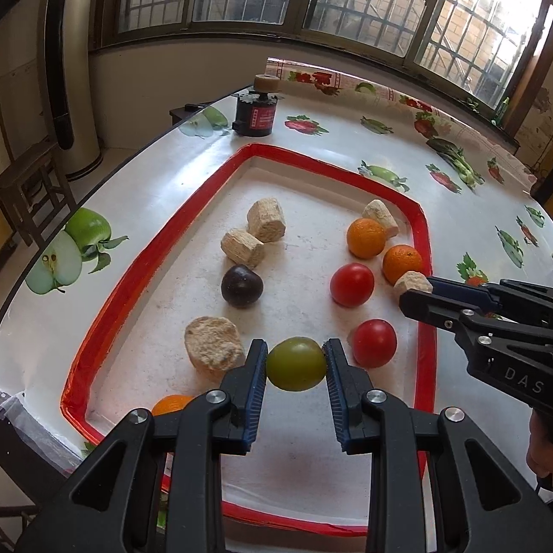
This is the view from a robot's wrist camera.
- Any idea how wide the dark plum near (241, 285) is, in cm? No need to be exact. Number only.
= 3
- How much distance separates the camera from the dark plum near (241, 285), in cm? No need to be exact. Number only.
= 16
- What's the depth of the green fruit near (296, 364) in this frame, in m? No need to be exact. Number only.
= 0.11
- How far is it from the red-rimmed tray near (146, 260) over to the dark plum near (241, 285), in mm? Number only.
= 68
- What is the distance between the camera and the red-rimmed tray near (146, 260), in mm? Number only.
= 156
